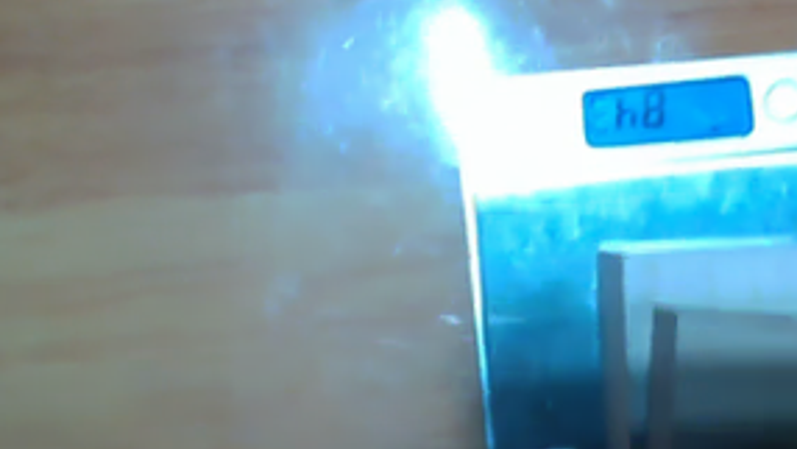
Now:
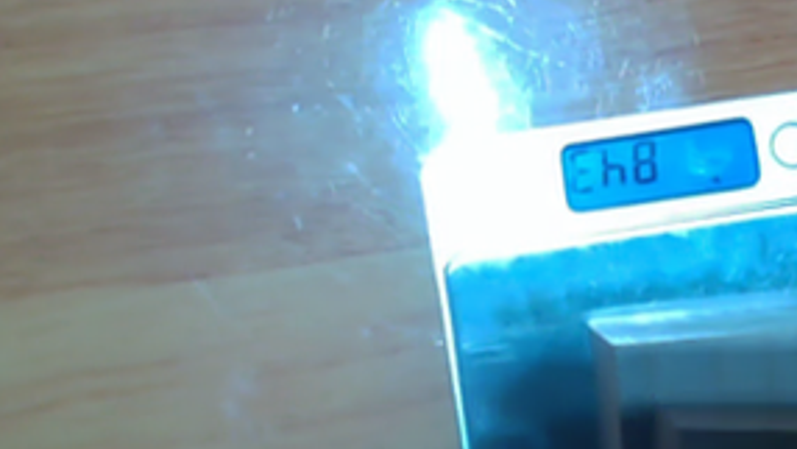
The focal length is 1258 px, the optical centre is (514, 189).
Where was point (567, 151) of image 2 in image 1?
[587, 96]
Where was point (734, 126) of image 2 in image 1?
[733, 82]
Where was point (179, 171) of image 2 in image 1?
[243, 94]
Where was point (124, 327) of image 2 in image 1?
[186, 228]
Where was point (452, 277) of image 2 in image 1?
[479, 204]
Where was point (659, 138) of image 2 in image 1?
[667, 89]
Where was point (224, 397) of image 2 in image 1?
[271, 295]
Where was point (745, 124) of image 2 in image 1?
[743, 80]
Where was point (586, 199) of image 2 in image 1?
[602, 138]
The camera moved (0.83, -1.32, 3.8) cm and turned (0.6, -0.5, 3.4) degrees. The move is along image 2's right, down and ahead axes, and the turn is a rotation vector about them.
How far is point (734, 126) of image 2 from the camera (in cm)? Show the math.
Same point in image 1: (733, 82)
Lens distortion: small
Without the rotation = (733, 82) rotated by (-0.6, 0.5, -3.4) degrees = (738, 82)
Disparity in y = 82 - 126 = -44 px
Pixels from centre = 82 - 189 = -107 px
Depth = (focal length * move down - pixels from centre * move ahead) / disparity = (1258 * (-1.32) - (-107) * 3.8) / (-44) = (-1660.56 - (-406.6)) / (-44) = -1253.96 / (-44) = 28.5 cm
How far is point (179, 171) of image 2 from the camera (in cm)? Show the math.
Same point in image 1: (243, 94)
Lens distortion: small
Without the rotation = (243, 94) rotated by (-0.6, 0.5, -3.4) degrees = (250, 123)
Disparity in x = 250 - 179 = 71 px
Pixels from centre = 250 - 514 = -264 px
Depth = (focal length * move right - pixels from centre * move ahead) / disparity = (1258 * 0.83 - (-264) * 3.8) / 71 = (1044.14 - (-1003.2)) / 71 = 2047.34 / 71 = 28.8 cm
